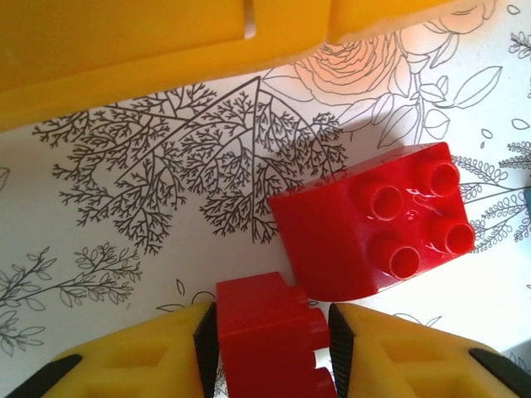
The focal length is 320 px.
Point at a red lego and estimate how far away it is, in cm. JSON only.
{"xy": [367, 227], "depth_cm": 8.2}
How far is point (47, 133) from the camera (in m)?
0.085
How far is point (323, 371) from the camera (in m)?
0.078
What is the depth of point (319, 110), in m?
0.097
